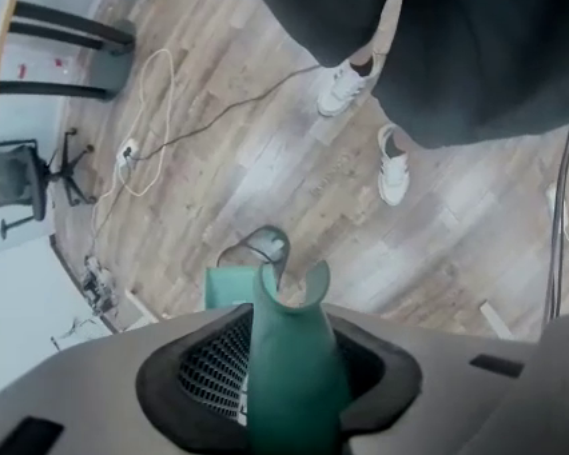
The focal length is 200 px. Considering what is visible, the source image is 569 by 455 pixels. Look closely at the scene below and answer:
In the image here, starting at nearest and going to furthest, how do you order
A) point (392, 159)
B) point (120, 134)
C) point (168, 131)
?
point (392, 159)
point (168, 131)
point (120, 134)

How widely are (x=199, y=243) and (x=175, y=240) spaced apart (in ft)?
0.58

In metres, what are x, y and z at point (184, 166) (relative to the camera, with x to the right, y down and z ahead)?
(-0.486, -0.295, 0.883)

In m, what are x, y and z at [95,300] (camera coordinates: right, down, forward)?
(-1.889, 0.803, 1.525)

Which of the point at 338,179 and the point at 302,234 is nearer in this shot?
the point at 338,179

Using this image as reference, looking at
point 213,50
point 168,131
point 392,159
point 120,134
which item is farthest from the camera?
point 120,134

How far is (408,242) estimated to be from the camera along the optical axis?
75.3 cm

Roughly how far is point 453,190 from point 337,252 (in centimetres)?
52.9

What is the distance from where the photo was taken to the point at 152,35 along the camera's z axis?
676 mm

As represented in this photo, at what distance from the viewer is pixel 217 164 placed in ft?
2.76

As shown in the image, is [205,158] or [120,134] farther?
[120,134]

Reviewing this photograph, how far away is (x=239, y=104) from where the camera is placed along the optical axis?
0.73 m

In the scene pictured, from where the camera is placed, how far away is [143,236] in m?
1.13

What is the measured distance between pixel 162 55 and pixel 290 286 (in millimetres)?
1360

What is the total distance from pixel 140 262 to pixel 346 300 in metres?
1.33

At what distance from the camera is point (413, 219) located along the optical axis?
2.360ft

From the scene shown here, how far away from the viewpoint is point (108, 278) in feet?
4.69

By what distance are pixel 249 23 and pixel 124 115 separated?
88.4cm

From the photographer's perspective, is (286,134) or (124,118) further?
(124,118)

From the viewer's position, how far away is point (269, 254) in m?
0.86

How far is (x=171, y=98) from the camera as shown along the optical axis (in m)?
0.78

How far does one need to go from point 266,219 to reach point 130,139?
913 mm

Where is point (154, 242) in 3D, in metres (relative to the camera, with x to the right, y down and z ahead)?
(-0.808, 0.106, 1.118)
